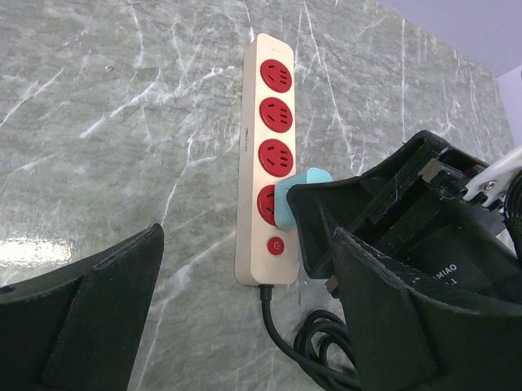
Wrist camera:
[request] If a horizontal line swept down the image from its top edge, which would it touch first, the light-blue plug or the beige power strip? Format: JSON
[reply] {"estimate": "the light-blue plug"}
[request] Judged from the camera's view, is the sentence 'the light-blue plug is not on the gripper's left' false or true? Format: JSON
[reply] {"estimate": "true"}
